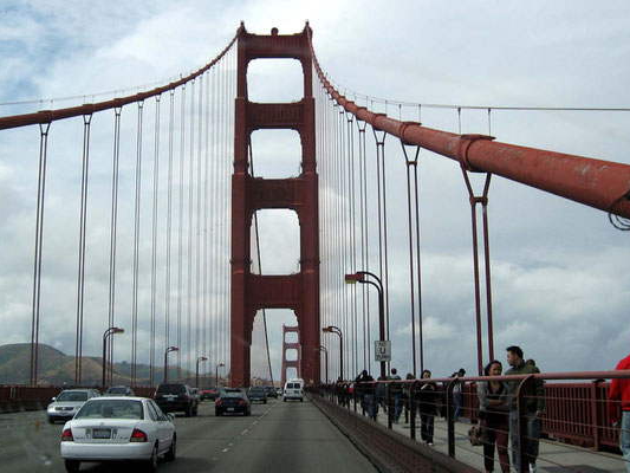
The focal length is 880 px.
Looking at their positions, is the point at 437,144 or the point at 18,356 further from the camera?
the point at 18,356

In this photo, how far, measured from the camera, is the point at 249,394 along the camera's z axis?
60.5 meters

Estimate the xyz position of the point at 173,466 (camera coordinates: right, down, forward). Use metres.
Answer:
(-2.23, 3.61, 13.79)

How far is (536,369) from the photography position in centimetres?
974

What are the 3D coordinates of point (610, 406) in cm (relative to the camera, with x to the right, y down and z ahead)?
(233, 134, 696)

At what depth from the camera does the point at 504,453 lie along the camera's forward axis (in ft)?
29.9

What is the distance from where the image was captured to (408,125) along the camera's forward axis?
2349 cm

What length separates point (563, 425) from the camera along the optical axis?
1483 centimetres

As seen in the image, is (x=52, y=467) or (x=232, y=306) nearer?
(x=52, y=467)

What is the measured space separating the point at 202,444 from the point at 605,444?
365 inches

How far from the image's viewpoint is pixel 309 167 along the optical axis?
70.4m

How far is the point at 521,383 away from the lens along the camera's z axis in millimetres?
7032

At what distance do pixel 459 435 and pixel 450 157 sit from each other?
5.50 m

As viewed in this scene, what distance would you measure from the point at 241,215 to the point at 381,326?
38512 mm

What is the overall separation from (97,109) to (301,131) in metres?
27.9

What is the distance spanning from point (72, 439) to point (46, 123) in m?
29.6

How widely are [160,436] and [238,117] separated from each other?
196ft

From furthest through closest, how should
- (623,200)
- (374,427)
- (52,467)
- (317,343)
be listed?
(317,343) > (374,427) > (52,467) > (623,200)

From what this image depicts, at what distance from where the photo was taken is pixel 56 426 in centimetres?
2580

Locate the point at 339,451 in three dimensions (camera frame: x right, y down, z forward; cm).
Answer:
(49, 421, 1729)

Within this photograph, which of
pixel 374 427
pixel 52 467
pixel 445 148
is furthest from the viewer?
pixel 445 148

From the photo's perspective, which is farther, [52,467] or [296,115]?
[296,115]

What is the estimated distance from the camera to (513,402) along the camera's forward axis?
27.2 feet
